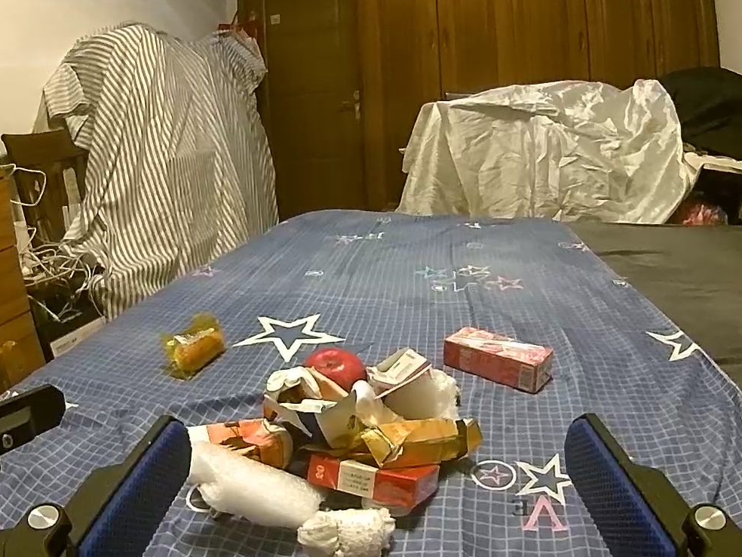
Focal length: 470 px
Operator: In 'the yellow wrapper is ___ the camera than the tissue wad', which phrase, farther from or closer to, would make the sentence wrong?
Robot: closer to
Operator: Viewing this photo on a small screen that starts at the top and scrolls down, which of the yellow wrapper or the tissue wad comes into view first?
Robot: the yellow wrapper
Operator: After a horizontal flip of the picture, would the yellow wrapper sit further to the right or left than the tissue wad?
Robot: right
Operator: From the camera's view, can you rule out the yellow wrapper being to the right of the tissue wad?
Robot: yes
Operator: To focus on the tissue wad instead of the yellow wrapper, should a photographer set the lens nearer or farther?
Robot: nearer
